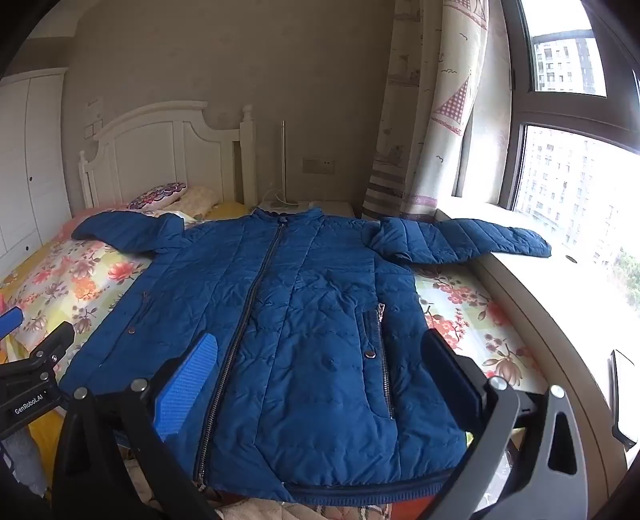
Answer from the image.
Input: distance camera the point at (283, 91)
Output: 106.3 centimeters
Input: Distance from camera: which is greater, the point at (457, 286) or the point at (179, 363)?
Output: The point at (457, 286)
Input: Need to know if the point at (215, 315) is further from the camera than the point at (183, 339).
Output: Yes
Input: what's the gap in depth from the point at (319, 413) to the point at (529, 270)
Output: 15.1 centimeters
